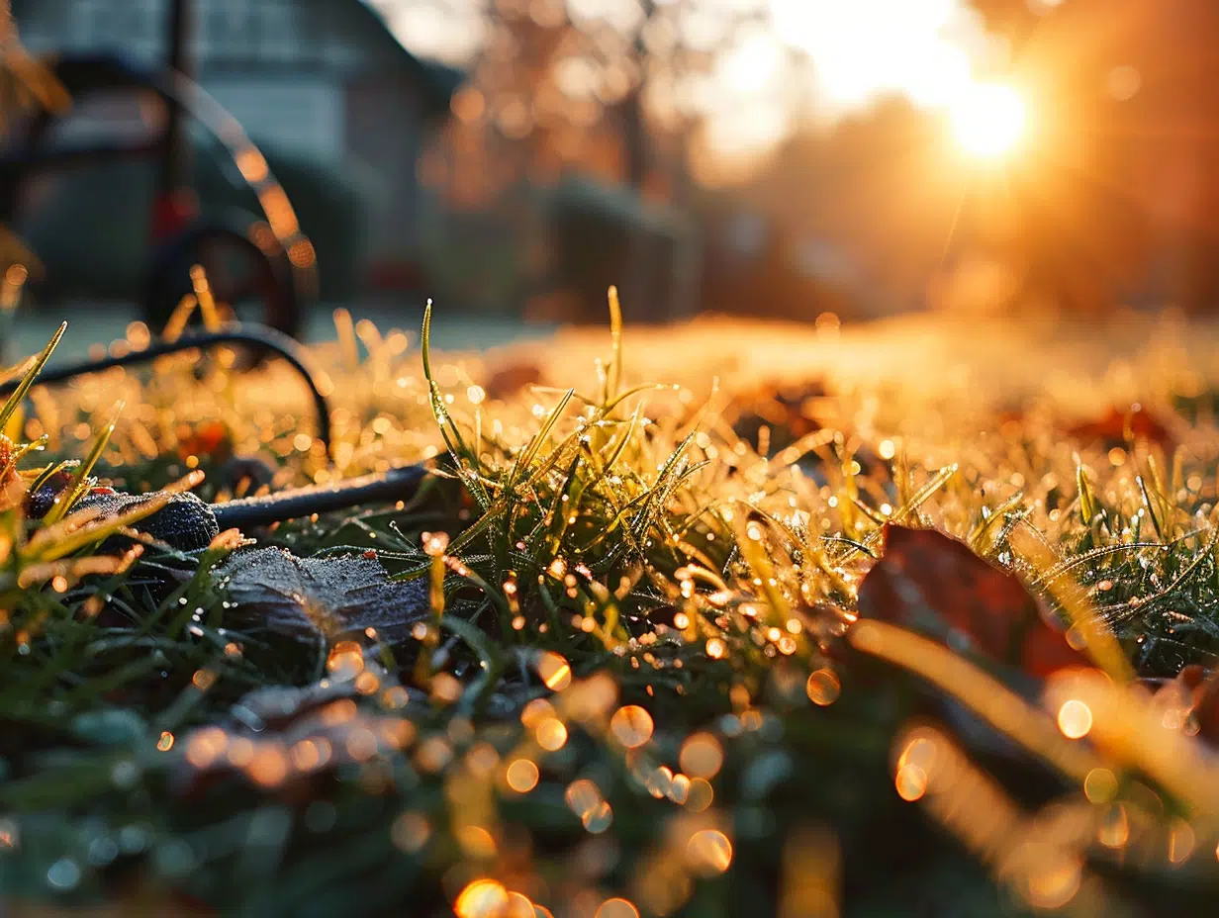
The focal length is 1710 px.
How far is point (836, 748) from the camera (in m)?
0.489
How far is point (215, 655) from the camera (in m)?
0.561
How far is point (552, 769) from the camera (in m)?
0.493
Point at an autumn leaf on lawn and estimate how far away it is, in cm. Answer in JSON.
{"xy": [963, 602], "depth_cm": 52.0}
